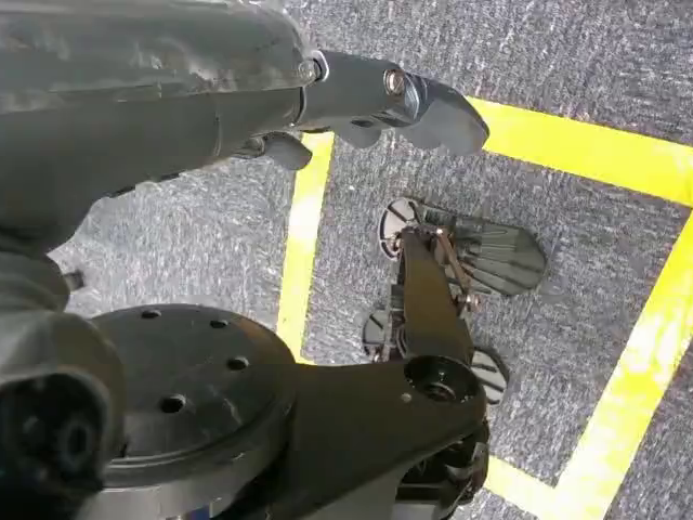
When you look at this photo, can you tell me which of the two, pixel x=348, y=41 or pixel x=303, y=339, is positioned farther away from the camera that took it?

Pixel x=303, y=339.

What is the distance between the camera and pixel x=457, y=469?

24.8cm.

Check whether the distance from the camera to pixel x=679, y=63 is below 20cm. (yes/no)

No.

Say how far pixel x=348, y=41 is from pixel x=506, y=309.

42.7cm.

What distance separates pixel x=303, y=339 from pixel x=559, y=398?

43.2cm.

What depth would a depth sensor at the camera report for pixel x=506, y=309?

61.2cm.

